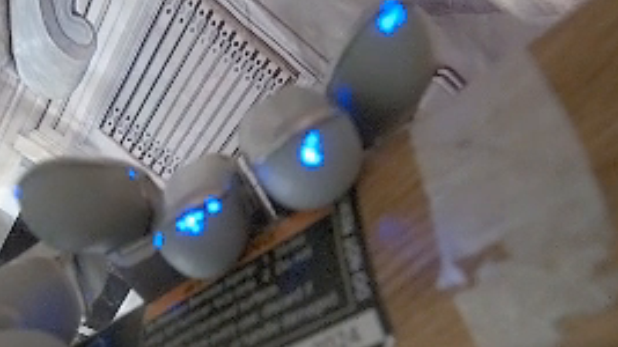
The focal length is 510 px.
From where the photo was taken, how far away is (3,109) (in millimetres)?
556

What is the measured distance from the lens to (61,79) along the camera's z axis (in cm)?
55.0

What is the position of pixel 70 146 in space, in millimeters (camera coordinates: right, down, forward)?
(-275, -28, 577)

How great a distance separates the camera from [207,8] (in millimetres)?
507

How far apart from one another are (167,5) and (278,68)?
0.12 metres

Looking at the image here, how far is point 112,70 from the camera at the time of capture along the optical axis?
54.1 centimetres

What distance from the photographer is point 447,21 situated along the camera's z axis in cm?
55.3

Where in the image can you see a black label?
(262, 327)

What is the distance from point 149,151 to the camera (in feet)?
1.89

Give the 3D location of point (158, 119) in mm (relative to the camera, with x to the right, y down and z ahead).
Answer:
(-164, -52, 559)

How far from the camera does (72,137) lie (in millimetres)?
574

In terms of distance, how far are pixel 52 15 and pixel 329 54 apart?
276 millimetres

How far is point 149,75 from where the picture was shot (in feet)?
1.77
